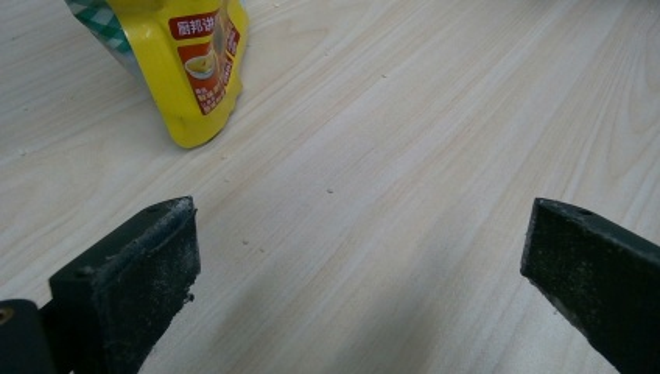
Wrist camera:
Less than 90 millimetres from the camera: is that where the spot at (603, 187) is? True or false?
False.

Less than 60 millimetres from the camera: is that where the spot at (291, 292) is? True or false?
False.

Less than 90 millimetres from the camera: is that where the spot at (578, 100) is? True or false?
False.

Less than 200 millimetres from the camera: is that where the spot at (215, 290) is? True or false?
True.

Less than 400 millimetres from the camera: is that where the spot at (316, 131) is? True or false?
True.

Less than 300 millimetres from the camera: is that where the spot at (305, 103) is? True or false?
True.

